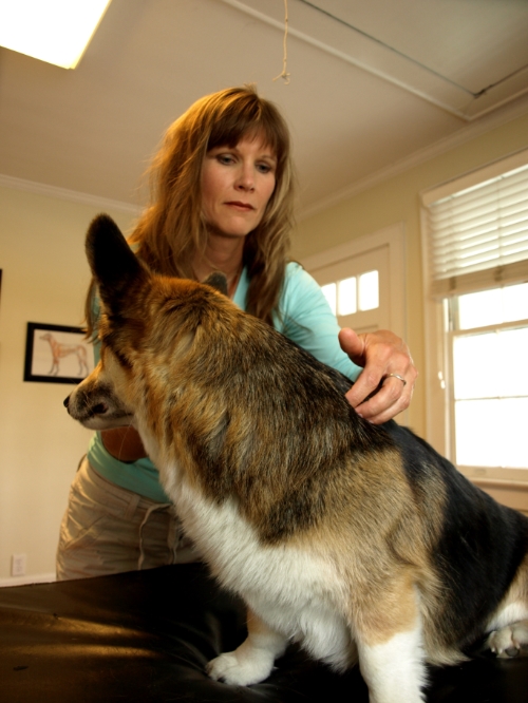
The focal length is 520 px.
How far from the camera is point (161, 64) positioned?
3172 mm

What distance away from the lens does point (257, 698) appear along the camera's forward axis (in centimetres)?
91

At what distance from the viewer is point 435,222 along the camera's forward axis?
12.9ft

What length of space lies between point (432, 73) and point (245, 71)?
3.73 ft

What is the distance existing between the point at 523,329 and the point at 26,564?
4382 millimetres

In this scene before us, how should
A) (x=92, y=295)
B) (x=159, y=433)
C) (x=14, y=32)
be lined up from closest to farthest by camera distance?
(x=159, y=433) → (x=92, y=295) → (x=14, y=32)

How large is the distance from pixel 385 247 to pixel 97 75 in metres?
2.50

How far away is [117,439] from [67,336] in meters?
3.73

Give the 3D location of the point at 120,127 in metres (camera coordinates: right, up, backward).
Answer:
(-1.07, 1.68, -3.90)

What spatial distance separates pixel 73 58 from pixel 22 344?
2.62m

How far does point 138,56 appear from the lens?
10.2 ft

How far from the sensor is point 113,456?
1.56 meters

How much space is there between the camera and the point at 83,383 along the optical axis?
1.22 m

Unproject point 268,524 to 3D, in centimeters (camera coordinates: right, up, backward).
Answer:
(1, -29, -89)

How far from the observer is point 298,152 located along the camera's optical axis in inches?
165

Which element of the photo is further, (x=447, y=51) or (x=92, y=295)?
(x=447, y=51)

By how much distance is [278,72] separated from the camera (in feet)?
10.6

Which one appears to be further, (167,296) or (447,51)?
(447,51)

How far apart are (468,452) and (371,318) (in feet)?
4.58

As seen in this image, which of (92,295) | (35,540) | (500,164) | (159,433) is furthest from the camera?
(35,540)

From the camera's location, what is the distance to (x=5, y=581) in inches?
173

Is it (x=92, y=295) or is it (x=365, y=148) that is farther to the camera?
(x=365, y=148)

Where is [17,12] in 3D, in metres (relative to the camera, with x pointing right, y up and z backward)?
(-1.18, 1.62, -2.49)
